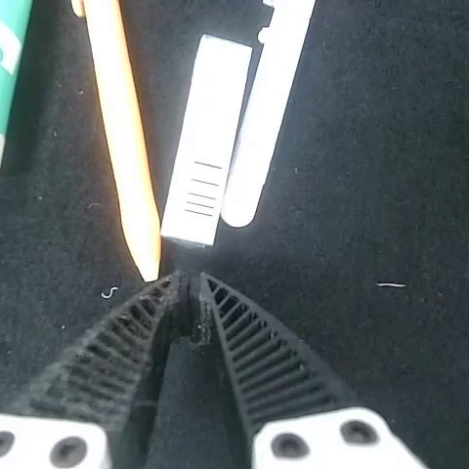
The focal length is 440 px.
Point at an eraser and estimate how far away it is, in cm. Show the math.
Location: (204, 137)
Endpoints: (186, 240), (227, 40)
Size in the image = √((227 − 186)² + (240 − 40)²) = 204 px
Actual size ≈ 6.0 cm
Depth = focal length × actual size ÷ size in the image = 440 × 6.0 ÷ 204 = 12.9 cm
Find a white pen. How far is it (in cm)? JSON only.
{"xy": [265, 107], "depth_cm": 14.0}
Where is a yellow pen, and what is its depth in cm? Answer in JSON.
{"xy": [124, 137], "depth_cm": 13.4}
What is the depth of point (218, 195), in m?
0.129
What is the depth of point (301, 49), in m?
0.149
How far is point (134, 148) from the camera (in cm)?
13.5
